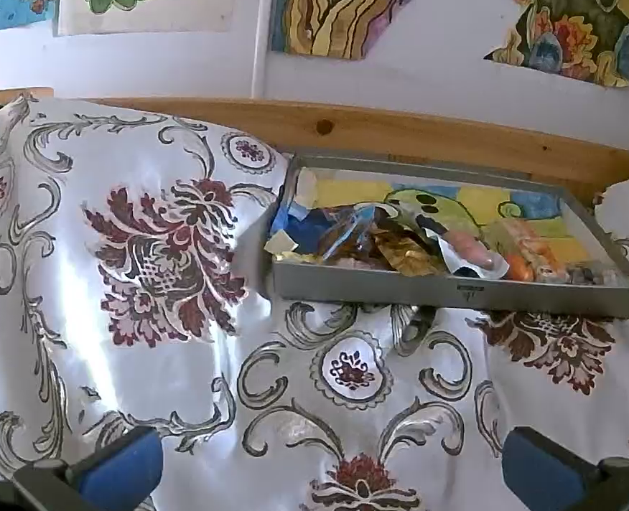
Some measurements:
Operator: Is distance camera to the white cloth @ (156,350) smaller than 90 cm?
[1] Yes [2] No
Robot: 1
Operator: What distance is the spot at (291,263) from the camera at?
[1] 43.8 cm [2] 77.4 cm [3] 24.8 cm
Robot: 1
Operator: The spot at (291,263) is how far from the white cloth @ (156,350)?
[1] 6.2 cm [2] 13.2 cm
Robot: 2
